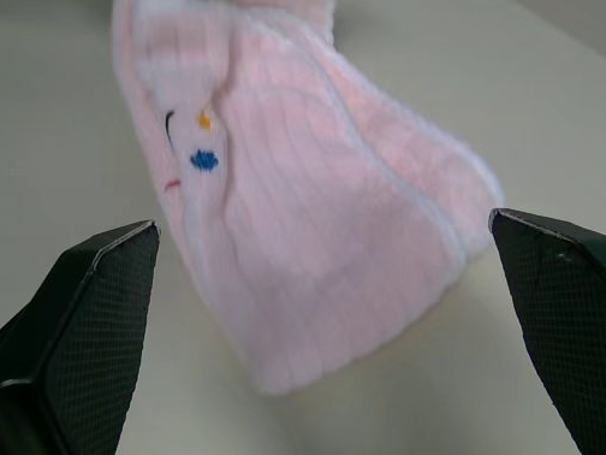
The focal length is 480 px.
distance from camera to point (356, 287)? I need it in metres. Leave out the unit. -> 0.187
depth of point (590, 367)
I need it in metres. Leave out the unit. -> 0.073
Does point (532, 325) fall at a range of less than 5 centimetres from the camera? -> no
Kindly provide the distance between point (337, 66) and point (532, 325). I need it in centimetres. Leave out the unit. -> 19.5
